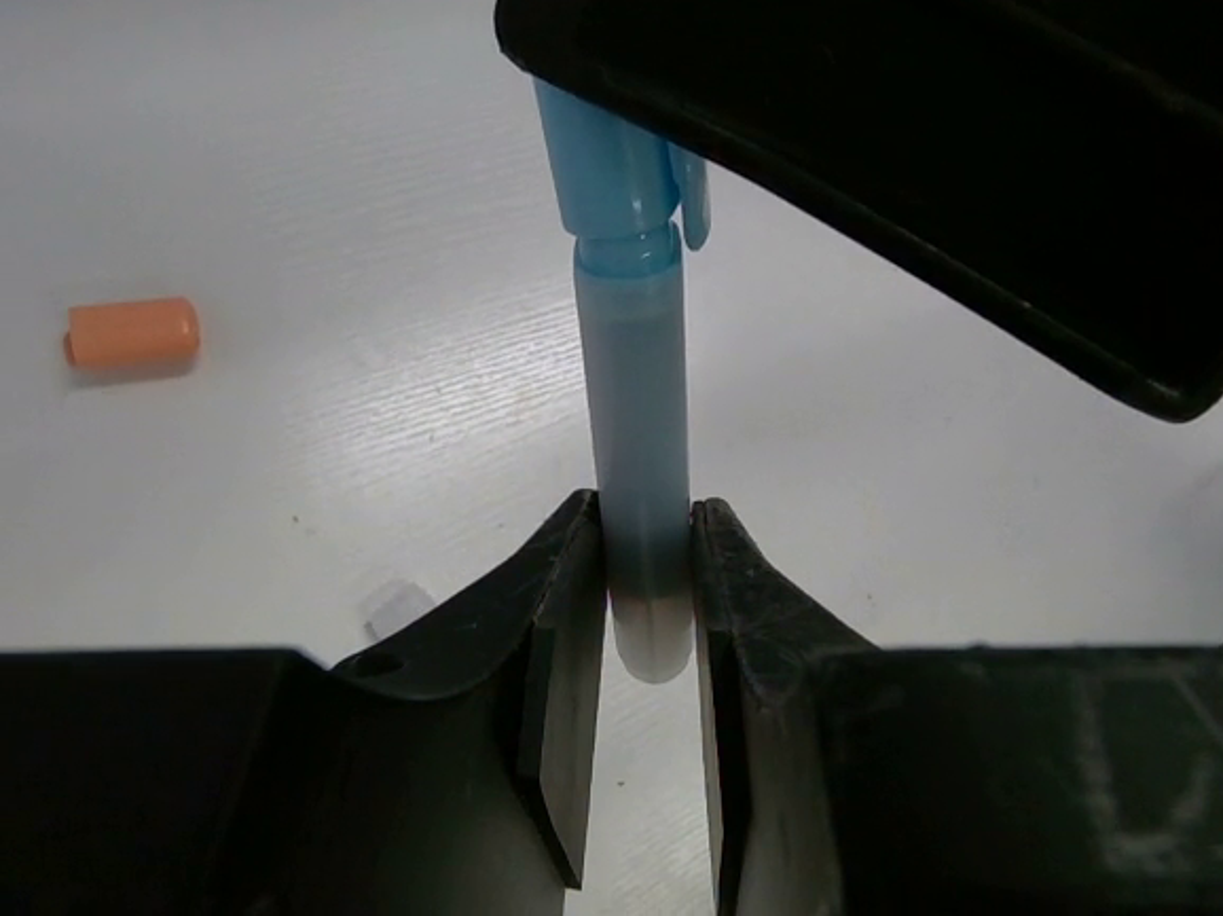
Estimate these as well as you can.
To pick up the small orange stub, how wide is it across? 23 mm
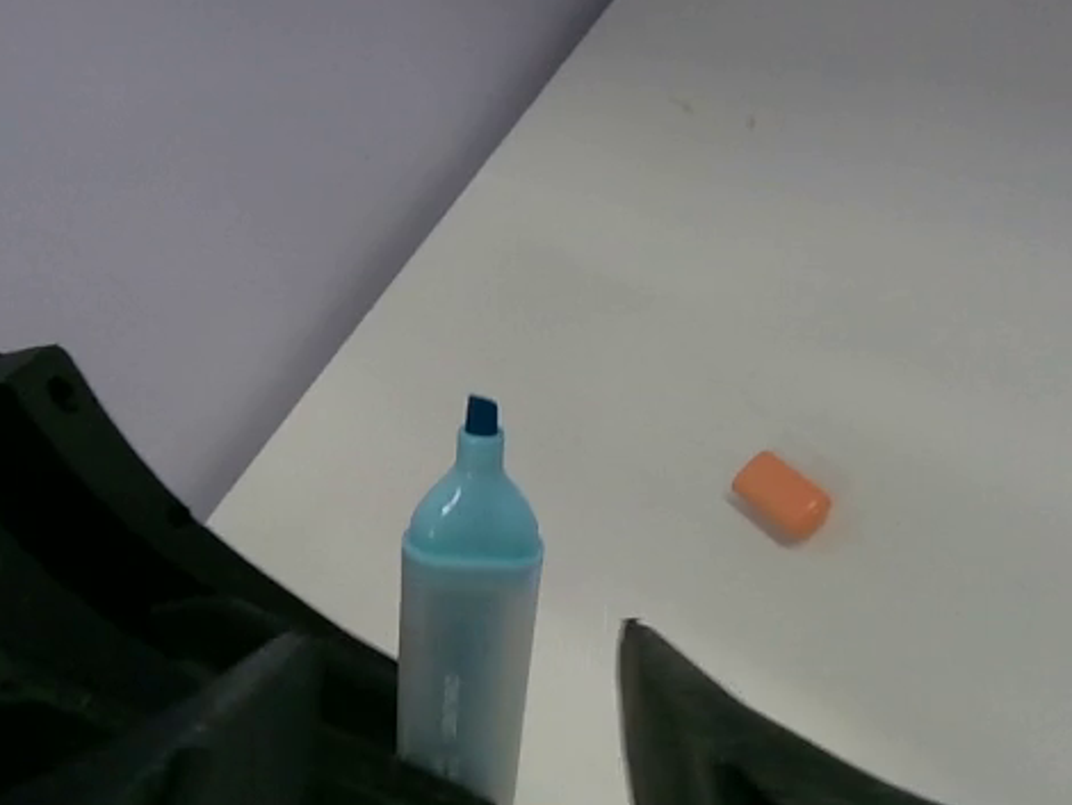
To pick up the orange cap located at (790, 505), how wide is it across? 25 mm
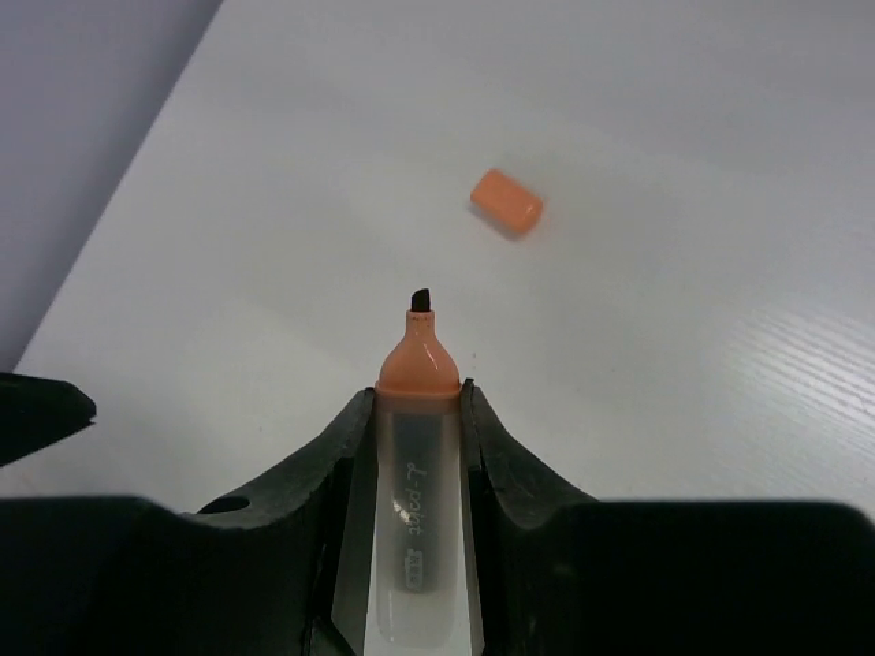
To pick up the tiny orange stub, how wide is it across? 23 mm
